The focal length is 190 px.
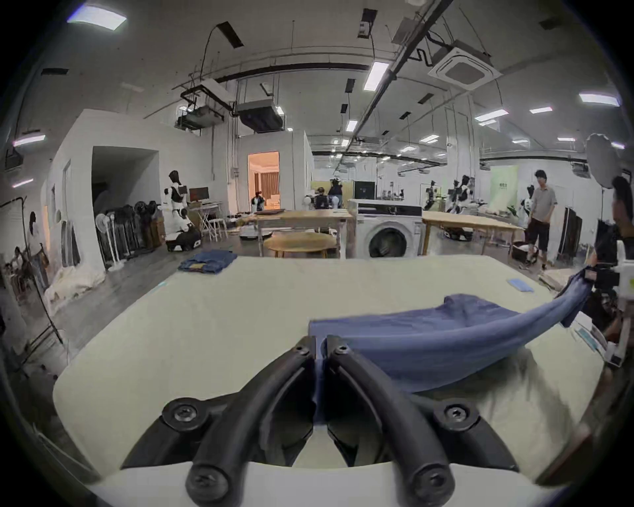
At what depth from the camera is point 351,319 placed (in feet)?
1.641

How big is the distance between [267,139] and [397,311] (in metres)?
6.634

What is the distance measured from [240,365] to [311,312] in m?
0.266

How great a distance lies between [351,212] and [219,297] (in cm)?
129.9

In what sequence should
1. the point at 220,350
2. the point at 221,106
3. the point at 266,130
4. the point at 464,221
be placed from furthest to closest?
1. the point at 266,130
2. the point at 221,106
3. the point at 464,221
4. the point at 220,350

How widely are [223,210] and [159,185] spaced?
92.61 inches

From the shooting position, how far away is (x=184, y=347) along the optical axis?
1.193 feet

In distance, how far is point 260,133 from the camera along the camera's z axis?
5352 millimetres

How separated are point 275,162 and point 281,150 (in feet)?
1.621

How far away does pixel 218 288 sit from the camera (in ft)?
2.187

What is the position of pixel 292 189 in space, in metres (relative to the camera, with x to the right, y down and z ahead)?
(-0.826, -2.157, 6.052)

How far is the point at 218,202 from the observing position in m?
5.349

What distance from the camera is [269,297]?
62.7cm

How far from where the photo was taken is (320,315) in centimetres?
53.5

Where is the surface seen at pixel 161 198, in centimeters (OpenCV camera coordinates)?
(-377.3, -135.0, 341.1)

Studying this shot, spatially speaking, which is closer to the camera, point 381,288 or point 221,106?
point 381,288

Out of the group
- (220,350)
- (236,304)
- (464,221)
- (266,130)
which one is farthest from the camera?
(266,130)

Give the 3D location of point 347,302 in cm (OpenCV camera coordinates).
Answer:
(9.8, 16.0, 60.2)

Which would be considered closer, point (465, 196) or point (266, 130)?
point (465, 196)

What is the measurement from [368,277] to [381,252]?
0.869m

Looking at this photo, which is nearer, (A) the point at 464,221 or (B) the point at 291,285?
(B) the point at 291,285

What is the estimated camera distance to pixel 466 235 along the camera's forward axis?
347.9 cm

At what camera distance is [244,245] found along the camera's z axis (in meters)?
3.382
